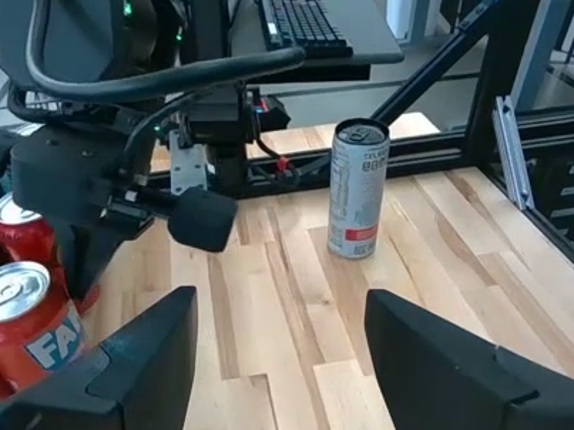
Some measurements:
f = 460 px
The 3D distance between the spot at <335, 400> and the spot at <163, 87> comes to 335 millimetres.
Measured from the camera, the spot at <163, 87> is 166 millimetres away.
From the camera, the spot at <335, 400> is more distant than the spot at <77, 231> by 113 millimetres.
